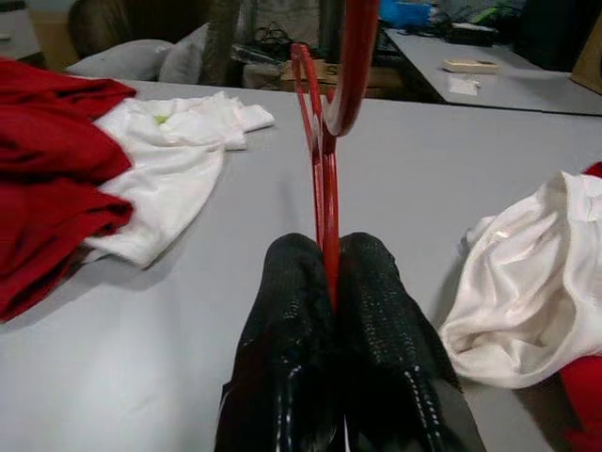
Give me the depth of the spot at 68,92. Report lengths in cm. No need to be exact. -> Approximately 43 centimeters.
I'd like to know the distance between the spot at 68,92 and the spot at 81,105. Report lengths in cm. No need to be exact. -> Around 3 centimeters, point to point.
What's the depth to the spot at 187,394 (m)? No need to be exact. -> That's 0.21 meters.
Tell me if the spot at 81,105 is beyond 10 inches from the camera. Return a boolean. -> True
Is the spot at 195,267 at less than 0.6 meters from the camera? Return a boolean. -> True
